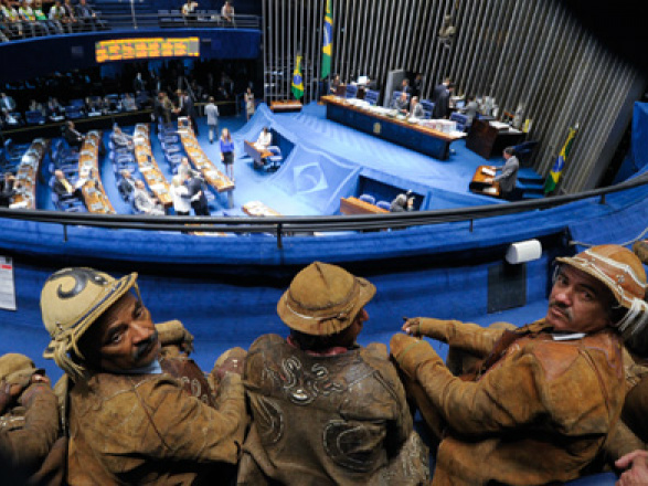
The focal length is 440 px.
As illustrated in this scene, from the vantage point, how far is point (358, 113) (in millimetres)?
12638

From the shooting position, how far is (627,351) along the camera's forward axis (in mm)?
2587

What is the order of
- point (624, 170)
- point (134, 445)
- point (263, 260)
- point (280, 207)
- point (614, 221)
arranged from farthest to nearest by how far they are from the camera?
point (280, 207)
point (624, 170)
point (614, 221)
point (263, 260)
point (134, 445)

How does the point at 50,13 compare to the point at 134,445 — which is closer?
the point at 134,445

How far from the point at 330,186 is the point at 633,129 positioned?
5.82m

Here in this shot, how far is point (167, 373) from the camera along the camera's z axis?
172cm

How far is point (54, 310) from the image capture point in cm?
154

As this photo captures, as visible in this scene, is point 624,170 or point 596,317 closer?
point 596,317

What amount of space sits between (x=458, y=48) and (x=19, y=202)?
1197 cm

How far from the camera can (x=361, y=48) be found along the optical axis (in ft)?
49.8

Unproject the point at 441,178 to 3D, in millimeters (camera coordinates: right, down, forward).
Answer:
(2614, -1446, 10033)

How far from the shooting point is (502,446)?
5.60ft

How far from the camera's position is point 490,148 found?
1090 centimetres

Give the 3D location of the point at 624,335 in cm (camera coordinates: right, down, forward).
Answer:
(113, 35, 171)

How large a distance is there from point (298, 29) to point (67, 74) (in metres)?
8.31

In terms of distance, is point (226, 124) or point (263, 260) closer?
point (263, 260)

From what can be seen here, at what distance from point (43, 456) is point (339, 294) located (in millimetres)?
1268

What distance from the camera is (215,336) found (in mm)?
3275

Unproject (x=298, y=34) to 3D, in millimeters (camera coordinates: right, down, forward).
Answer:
(-911, -7404, 15784)

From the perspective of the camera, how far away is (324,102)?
15.3 meters

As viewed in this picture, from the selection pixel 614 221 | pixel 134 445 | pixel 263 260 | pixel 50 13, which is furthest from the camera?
pixel 50 13

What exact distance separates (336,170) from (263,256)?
24.5 ft

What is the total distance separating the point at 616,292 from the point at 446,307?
76.0 inches
